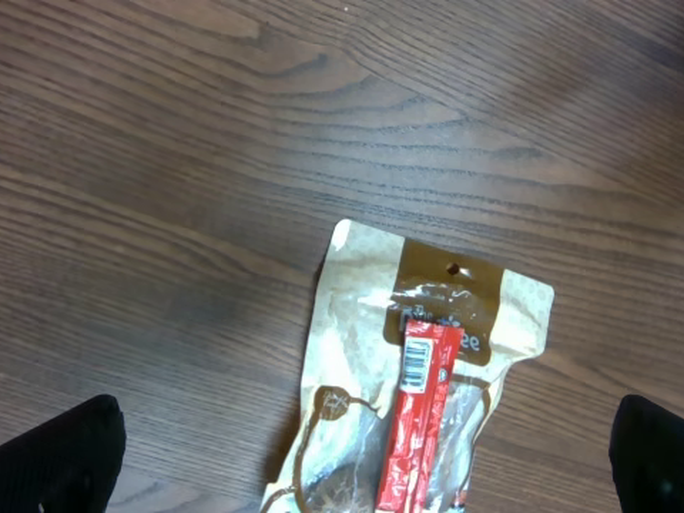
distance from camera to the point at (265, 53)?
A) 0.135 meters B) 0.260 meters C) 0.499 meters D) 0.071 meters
B
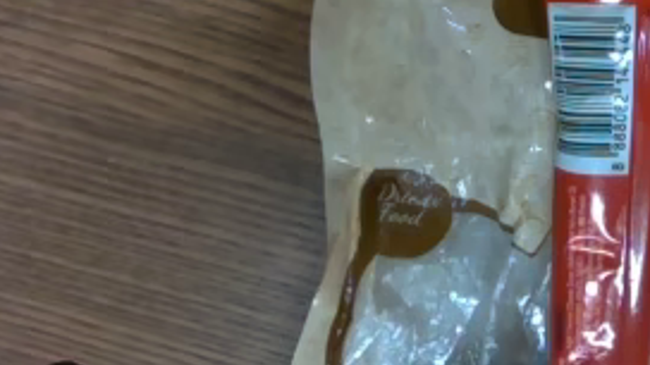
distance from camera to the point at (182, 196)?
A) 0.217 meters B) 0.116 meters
A
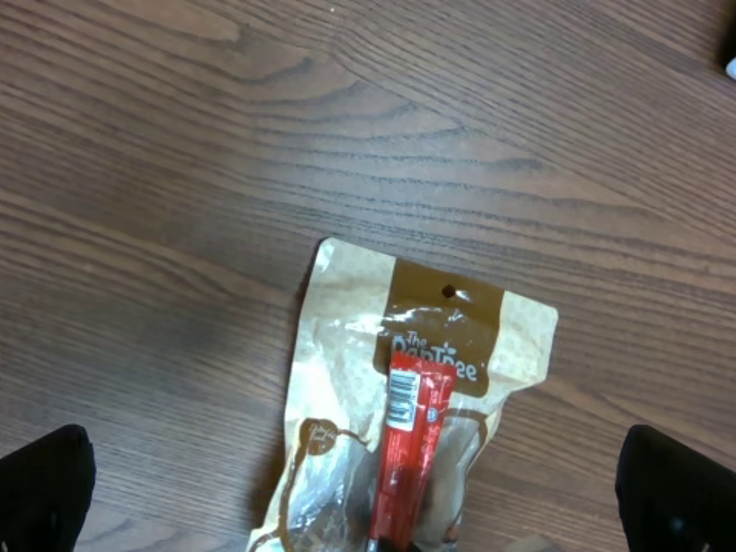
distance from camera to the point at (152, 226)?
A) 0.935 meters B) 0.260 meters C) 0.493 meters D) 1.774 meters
B
